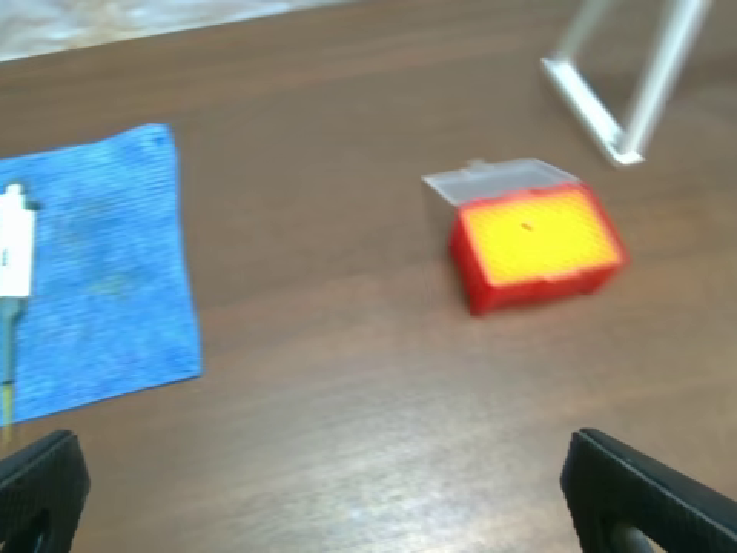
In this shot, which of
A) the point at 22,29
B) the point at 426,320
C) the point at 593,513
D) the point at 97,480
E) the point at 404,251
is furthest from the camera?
the point at 22,29

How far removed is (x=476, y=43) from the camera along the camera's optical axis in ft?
2.149

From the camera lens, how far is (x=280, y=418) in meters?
0.408

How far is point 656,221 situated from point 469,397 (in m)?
0.275

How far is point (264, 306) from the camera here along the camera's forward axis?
0.457 m

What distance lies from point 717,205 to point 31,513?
63.3 cm

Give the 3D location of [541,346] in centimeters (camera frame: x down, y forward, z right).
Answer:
(6.2, 45.7, 15.0)

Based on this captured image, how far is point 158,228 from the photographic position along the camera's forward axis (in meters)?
0.486

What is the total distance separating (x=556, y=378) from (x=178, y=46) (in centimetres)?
59.1

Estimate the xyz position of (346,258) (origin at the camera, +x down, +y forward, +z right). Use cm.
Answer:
(-1.7, 48.8, -2.3)

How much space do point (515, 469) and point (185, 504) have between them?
0.259 meters

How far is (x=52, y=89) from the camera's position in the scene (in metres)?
0.578

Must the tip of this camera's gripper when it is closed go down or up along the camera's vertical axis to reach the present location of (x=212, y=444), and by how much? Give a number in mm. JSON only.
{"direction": "down", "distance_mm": 101}

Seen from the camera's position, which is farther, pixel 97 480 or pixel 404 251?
pixel 404 251

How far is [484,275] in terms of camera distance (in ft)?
1.387

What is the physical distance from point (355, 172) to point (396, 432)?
0.903 feet

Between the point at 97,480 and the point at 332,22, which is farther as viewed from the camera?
the point at 332,22

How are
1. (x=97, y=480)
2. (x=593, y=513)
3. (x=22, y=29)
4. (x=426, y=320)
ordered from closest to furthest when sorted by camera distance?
1. (x=593, y=513)
2. (x=97, y=480)
3. (x=426, y=320)
4. (x=22, y=29)

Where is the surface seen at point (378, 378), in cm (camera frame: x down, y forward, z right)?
(8.8, 43.1, 0.7)

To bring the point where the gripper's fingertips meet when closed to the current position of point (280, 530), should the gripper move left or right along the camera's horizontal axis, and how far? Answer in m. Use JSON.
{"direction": "left", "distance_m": 0.056}

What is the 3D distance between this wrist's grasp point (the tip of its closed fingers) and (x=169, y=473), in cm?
34.2

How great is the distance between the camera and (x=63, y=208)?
490 millimetres

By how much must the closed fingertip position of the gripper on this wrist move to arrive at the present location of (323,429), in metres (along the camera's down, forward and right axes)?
(0.089, 0.311, -0.027)

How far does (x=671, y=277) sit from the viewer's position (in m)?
0.500

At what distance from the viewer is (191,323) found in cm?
44.1

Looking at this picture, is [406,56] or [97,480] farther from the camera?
[406,56]

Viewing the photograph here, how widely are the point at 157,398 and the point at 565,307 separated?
14.69 inches
